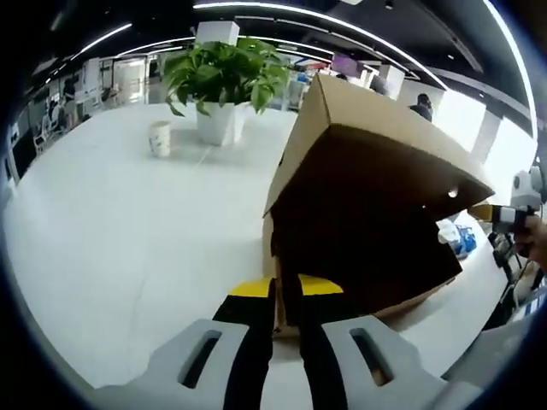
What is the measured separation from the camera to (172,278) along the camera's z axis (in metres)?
0.19

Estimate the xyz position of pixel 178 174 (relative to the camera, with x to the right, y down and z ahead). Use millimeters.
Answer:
(-225, -51, 349)

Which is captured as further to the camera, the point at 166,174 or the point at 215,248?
the point at 166,174

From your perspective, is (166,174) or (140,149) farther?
(140,149)

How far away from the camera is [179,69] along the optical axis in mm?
266

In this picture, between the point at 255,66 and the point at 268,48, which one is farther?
the point at 255,66

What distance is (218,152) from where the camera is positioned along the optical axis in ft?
1.48

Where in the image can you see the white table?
[111, 256]

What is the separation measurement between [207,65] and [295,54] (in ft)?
22.11

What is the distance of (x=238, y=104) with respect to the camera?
0.40m

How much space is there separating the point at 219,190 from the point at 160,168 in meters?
0.17

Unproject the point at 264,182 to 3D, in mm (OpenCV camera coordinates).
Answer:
(-35, -34, 382)

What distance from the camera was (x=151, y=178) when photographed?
324 mm

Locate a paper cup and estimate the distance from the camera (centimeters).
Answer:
[159,137], 35.2 centimeters

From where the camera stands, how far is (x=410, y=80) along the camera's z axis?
4.04 meters

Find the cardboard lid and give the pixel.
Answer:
[385, 129]

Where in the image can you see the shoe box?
(359,282)

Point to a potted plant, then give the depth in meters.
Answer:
(224, 81), 0.339 meters

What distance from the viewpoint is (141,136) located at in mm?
472

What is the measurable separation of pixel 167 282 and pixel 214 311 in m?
0.07

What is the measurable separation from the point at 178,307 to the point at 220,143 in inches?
16.78

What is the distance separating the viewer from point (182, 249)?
0.735 ft
